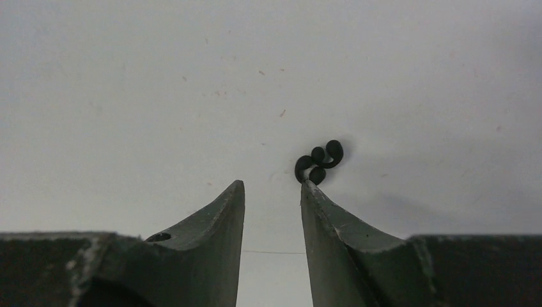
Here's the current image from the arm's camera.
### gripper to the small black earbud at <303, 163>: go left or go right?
Right, as far as I can tell.

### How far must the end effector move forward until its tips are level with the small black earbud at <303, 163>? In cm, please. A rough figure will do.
6 cm more.

